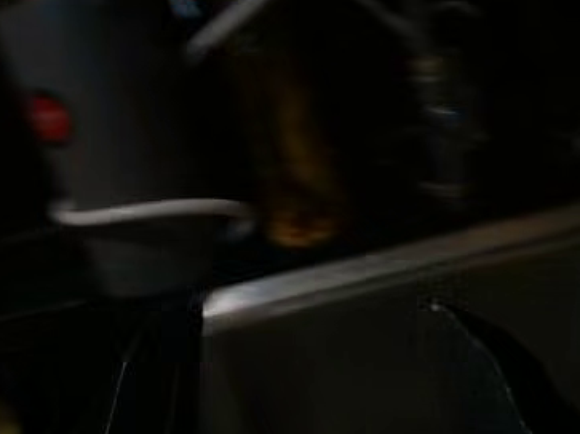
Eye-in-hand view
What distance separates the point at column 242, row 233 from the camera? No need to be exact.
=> Looks like 52cm.
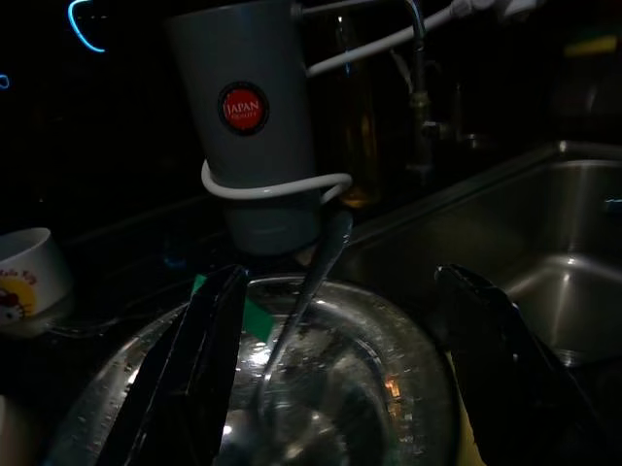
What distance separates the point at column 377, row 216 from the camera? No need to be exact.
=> Looks like 50cm.
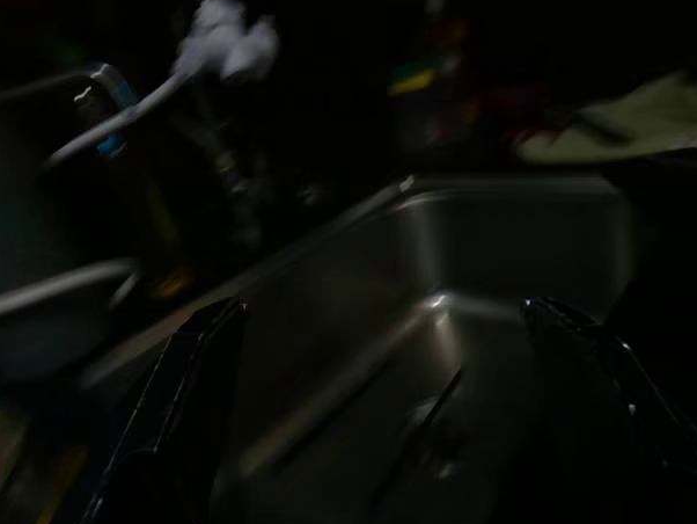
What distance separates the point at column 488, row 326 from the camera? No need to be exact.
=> Looks like 64cm.
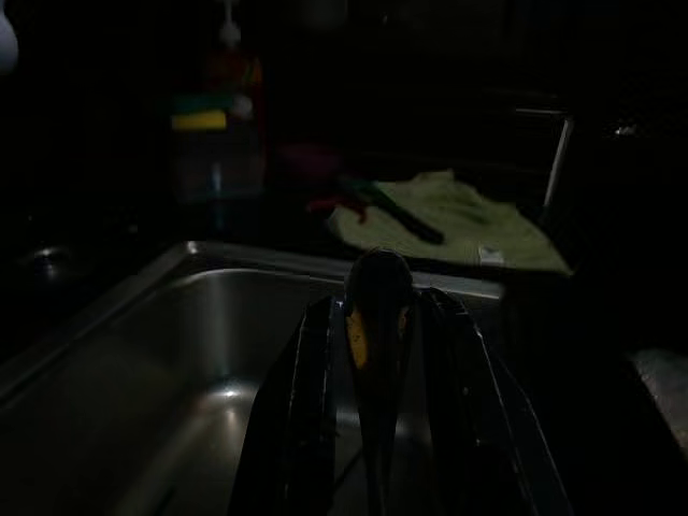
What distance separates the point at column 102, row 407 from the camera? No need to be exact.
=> Looks like 39cm.
